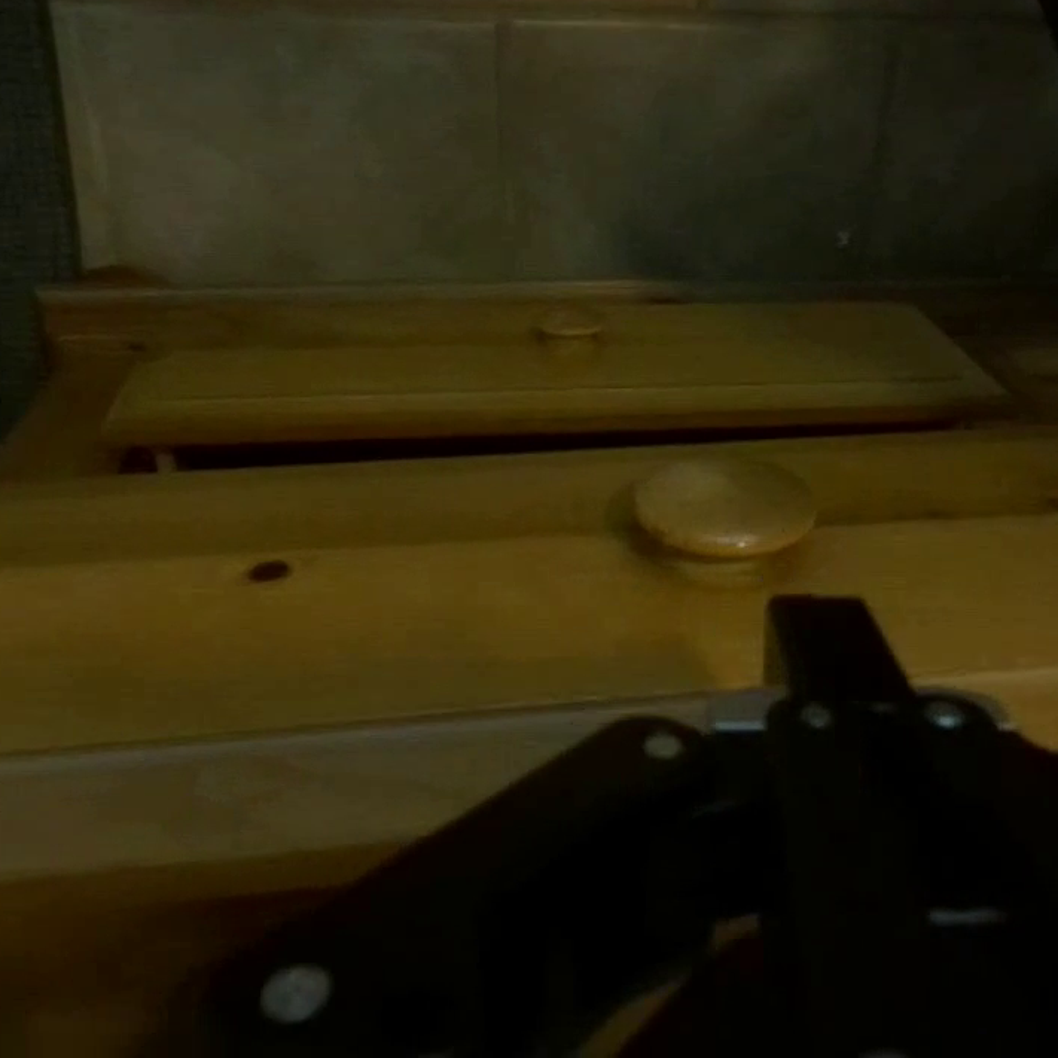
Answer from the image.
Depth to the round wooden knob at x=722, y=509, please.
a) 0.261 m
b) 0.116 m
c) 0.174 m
a
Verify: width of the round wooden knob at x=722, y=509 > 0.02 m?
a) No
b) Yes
b
